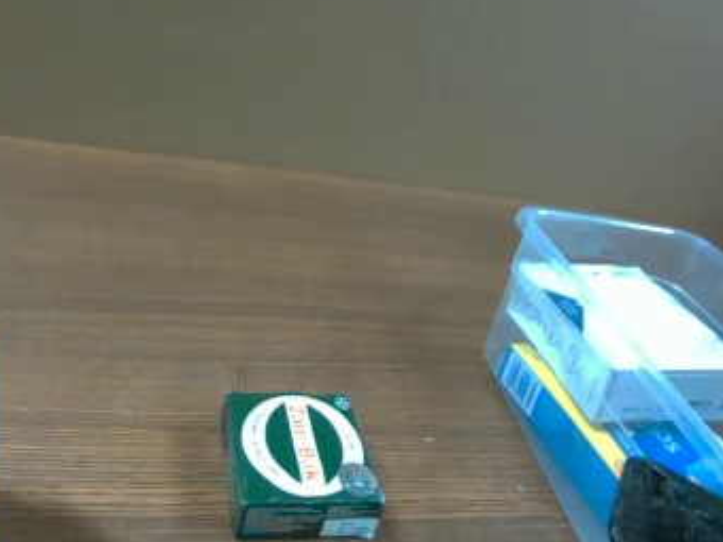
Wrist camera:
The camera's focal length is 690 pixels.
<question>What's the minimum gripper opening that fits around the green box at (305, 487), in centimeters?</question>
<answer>About 6.3 centimeters</answer>
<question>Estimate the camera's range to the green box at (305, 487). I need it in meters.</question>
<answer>About 0.288 meters</answer>
